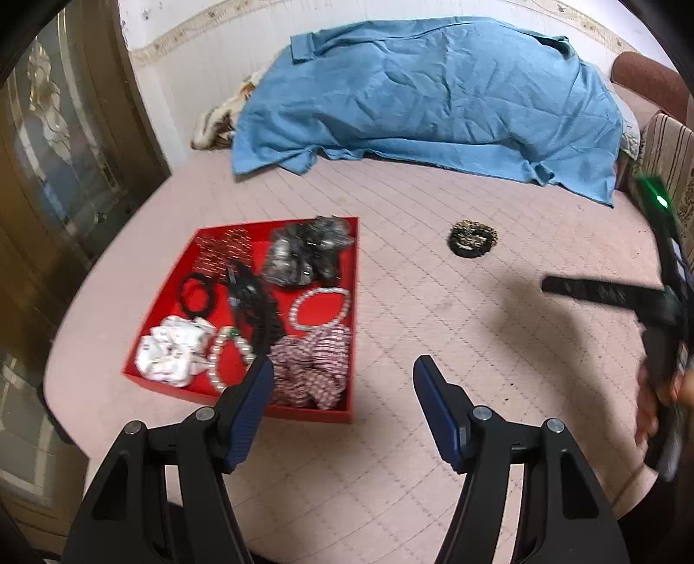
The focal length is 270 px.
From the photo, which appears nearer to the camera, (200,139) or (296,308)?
(296,308)

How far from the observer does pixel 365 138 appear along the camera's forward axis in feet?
1.680

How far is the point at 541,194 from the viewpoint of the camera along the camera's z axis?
0.395 meters

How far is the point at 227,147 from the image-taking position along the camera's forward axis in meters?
0.628

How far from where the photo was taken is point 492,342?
0.232m

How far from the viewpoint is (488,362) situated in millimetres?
220

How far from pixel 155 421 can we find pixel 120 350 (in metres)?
0.132

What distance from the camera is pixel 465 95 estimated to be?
1.269 ft

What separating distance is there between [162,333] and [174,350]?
3.1 centimetres

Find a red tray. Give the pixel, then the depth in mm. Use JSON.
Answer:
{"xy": [354, 304], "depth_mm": 234}

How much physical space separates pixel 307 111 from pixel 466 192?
36.4cm

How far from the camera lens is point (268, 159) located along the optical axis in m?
0.520

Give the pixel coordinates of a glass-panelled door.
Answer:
[52,152]

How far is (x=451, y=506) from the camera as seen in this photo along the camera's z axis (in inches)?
5.58

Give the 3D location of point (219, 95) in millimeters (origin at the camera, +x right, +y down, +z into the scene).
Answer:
(-473, -740, 723)

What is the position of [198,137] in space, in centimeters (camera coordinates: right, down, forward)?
(-45.9, -48.1, 64.3)

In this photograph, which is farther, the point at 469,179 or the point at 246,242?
the point at 469,179

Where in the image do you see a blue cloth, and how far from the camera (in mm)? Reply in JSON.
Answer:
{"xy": [434, 96], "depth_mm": 406}

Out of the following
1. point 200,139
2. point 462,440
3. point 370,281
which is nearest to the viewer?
point 462,440

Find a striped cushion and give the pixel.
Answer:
(668,156)

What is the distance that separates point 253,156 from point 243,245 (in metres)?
0.329
